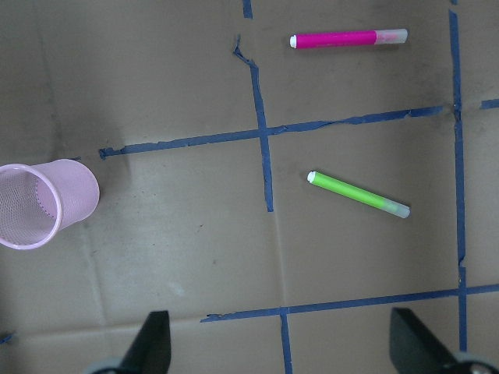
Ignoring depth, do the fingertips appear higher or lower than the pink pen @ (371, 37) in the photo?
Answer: Lower
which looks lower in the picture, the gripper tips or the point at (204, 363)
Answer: The point at (204, 363)
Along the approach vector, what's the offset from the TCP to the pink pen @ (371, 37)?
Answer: About 27.5 centimetres
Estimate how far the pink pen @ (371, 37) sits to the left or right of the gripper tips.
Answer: Right 12.6 centimetres
